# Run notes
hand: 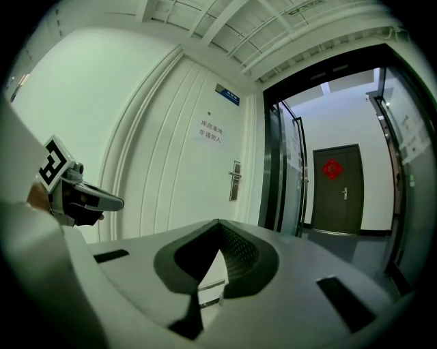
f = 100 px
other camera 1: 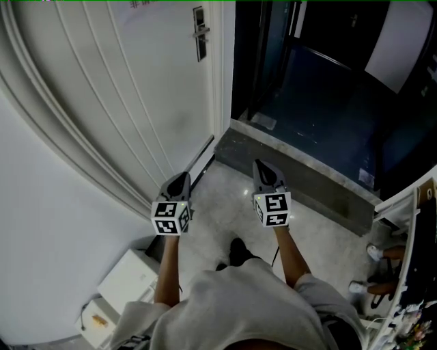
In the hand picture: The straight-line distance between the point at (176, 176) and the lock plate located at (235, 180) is 47 cm.
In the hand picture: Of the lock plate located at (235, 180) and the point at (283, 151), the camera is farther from the point at (283, 151).
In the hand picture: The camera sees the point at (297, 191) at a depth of 119 cm.
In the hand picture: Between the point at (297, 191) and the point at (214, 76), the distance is 170 cm.
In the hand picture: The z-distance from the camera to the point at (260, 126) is 109 cm.
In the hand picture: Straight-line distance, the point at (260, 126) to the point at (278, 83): 81 cm.
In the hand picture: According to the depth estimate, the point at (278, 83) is 107 cm from the camera.
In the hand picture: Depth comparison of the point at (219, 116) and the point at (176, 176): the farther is the point at (219, 116).
